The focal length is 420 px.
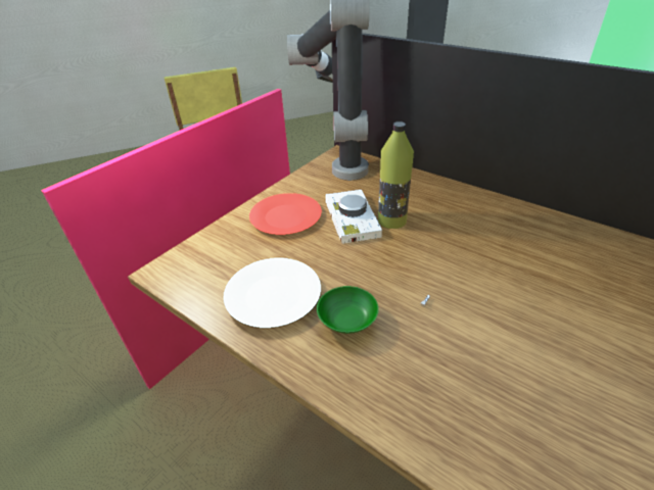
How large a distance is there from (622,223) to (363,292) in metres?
0.807

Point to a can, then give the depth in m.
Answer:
(353,205), 1.256 m

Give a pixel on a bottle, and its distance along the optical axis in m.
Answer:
[394,179], 1.160 m

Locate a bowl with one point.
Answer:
(347, 309)

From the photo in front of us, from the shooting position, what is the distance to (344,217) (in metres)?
1.269

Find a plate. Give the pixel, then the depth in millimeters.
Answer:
[285, 213], 1342 millimeters

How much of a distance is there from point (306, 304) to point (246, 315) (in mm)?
143

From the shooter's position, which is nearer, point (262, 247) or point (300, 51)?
point (262, 247)

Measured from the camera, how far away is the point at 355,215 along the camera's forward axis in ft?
4.131

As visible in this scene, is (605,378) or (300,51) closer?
(605,378)

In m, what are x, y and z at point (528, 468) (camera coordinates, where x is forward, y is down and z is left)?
(0.722, 0.383, -0.347)

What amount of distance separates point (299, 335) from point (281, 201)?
1.834ft

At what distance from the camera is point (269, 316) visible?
1002mm

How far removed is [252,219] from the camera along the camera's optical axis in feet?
4.269

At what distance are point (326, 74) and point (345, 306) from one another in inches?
42.73

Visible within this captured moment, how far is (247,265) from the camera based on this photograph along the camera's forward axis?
3.692 feet

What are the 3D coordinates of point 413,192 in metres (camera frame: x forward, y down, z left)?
(1.421, -0.178, -0.292)

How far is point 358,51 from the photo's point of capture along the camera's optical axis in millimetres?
1280

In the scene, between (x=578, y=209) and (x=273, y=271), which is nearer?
(x=273, y=271)

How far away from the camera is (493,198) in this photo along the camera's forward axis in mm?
1375

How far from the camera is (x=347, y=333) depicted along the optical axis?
36.49 inches
